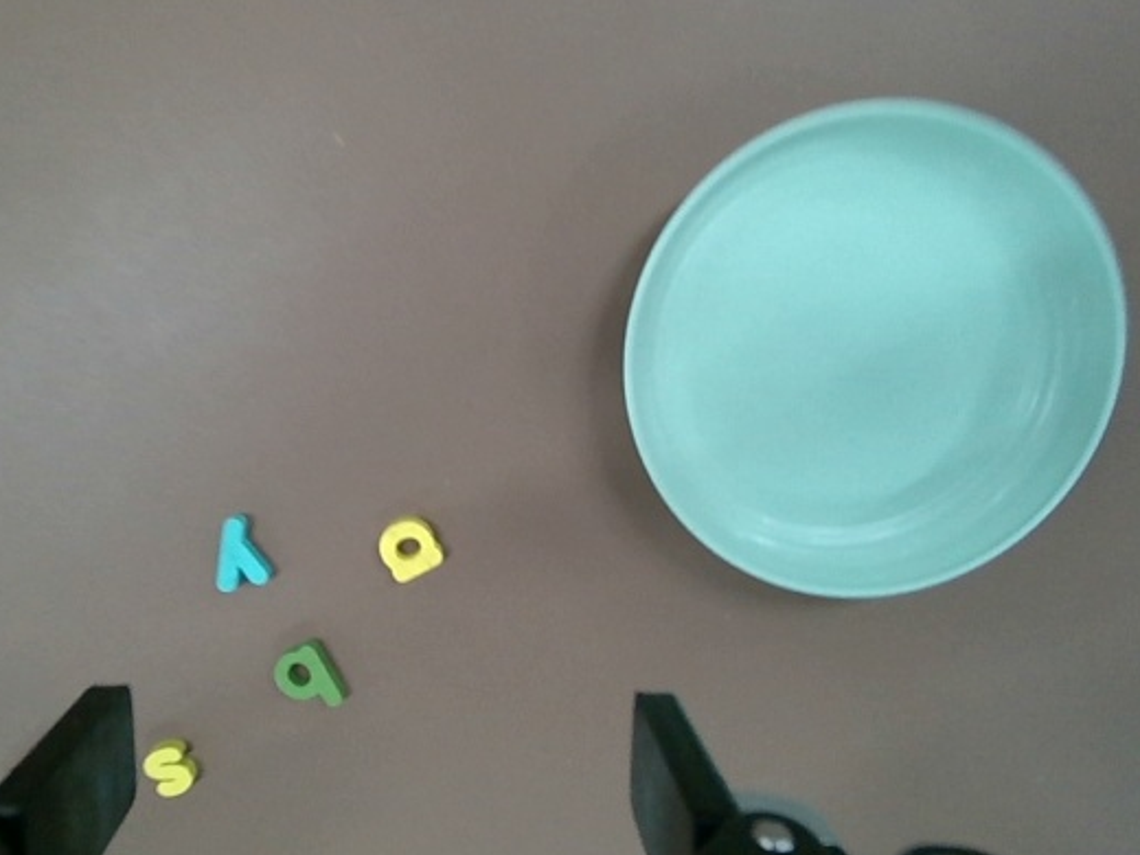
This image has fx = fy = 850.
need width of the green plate 7.8 inches
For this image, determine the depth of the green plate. 14.1 inches
